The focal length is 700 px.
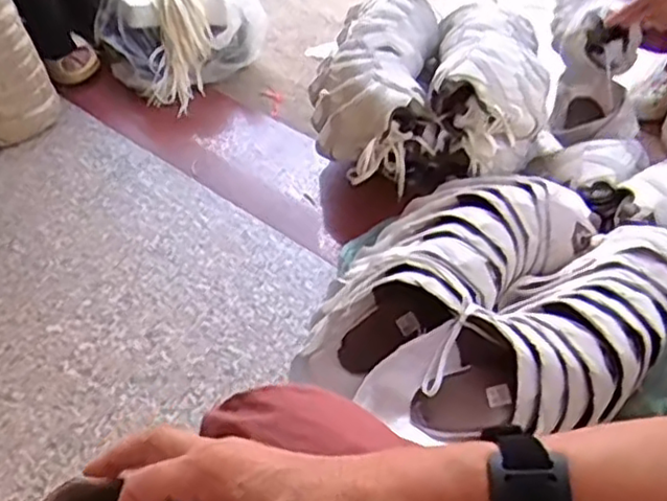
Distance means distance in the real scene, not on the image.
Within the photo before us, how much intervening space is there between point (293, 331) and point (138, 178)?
483mm

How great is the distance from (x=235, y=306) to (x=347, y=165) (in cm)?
33.5

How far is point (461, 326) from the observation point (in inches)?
34.42

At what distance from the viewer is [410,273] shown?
2.912ft

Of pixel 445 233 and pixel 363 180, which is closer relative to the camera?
pixel 445 233

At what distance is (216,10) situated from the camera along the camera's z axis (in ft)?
4.81

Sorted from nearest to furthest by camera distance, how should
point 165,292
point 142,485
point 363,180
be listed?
point 142,485, point 165,292, point 363,180

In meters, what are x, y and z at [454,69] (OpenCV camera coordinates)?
(0.192, -0.288, 1.105)

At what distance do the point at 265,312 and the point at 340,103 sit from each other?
0.37 meters

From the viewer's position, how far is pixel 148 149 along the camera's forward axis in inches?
55.07

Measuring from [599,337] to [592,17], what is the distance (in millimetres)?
696

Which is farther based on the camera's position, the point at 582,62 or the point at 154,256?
the point at 582,62

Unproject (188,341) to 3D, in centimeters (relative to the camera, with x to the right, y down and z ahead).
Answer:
(-21.4, 13.5, 104.1)

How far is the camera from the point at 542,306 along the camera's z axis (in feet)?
2.92

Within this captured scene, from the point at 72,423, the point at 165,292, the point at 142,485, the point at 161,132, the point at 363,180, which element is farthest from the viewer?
the point at 161,132

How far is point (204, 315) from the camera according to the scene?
1077mm

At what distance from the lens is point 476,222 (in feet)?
3.25

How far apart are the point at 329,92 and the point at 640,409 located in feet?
2.26

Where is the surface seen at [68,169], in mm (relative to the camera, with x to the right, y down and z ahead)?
(-508, -155, 1353)

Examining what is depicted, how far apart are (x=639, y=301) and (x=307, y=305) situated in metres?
0.47

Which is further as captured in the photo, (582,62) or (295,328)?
(582,62)

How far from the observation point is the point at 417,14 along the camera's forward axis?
1.28m

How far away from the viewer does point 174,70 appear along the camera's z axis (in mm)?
1480
